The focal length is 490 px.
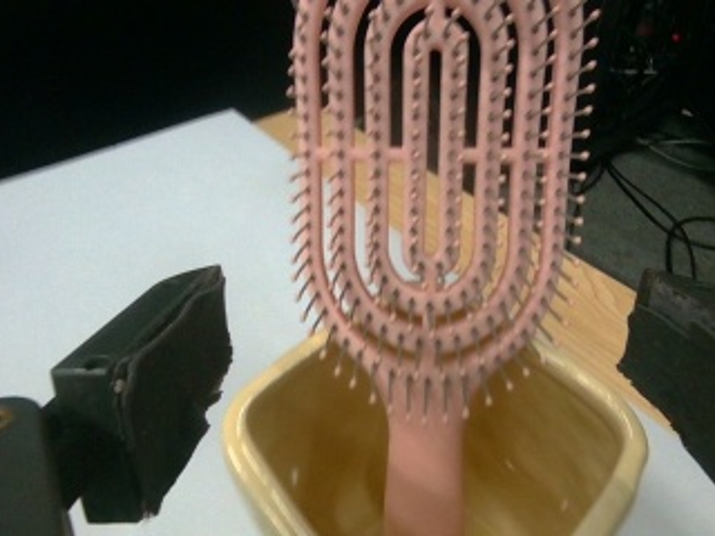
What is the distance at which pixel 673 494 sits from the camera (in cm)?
20.1

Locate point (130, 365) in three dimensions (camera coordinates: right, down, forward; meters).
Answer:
(-0.029, 0.012, 0.063)

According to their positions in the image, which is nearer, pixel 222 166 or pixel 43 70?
pixel 222 166

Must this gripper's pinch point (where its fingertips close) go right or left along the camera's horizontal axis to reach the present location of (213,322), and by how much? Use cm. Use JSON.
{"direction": "left", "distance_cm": 3.8}

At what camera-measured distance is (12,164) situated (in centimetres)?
50.8

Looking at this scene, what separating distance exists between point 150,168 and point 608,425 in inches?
16.67

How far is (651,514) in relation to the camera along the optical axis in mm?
196

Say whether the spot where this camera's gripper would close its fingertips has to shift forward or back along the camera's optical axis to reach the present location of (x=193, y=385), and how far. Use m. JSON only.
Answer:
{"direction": "back", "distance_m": 0.034}

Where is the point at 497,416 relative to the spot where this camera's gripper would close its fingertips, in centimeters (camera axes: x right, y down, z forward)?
(3.2, 4.1, 4.2)

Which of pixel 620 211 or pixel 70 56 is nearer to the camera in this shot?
pixel 70 56

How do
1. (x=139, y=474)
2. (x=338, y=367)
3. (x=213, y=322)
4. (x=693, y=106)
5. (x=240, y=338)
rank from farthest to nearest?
(x=693, y=106) → (x=240, y=338) → (x=338, y=367) → (x=213, y=322) → (x=139, y=474)

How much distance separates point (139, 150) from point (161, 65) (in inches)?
6.26

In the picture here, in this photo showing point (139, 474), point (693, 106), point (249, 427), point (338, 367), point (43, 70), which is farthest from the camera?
point (693, 106)

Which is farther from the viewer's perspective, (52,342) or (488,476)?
(52,342)

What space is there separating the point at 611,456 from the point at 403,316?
0.068 metres

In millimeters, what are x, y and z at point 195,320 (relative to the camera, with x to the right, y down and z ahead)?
(-26, 8, 79)

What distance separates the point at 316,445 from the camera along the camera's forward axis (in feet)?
0.514

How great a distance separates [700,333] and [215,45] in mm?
633

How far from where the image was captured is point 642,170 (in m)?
1.576

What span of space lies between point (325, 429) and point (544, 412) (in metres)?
0.067

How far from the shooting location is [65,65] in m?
0.504

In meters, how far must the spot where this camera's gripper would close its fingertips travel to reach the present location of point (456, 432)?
0.036

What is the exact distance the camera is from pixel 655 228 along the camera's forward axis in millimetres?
1358

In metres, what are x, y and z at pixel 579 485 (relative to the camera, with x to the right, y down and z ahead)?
(0.063, 0.062, 0.134)

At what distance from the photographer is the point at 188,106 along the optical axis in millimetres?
603

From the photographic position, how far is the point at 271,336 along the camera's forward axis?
0.927ft
